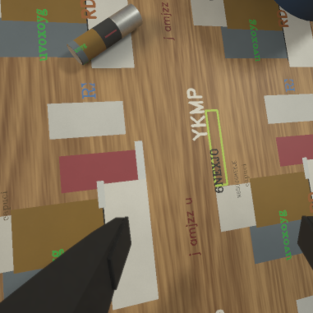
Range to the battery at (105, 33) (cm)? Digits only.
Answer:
15.8
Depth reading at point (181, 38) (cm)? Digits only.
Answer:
17.9
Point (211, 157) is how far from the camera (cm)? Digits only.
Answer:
17.1
